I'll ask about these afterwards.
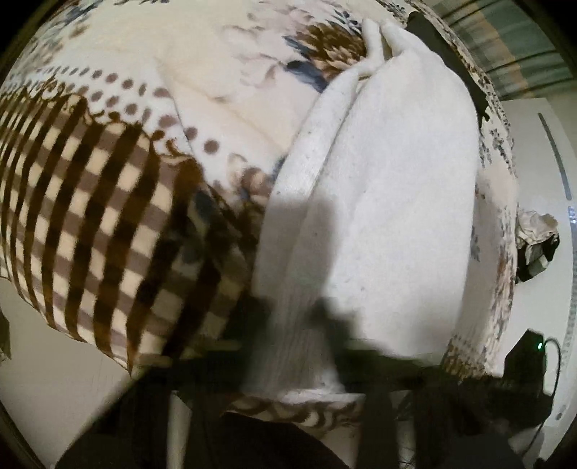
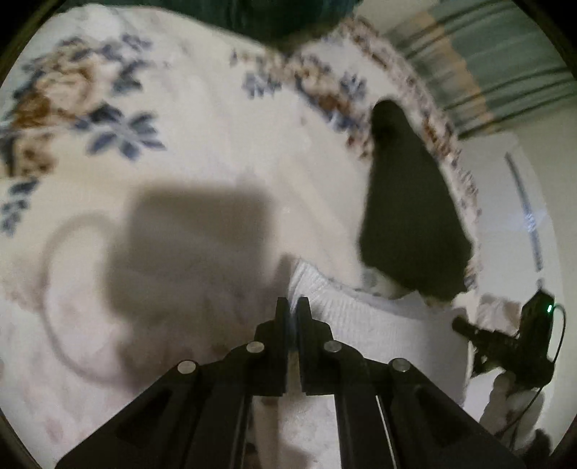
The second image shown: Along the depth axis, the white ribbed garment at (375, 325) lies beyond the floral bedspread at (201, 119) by 6 cm.
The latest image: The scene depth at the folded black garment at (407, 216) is 21 cm.
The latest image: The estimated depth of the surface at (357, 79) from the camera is 25 cm.
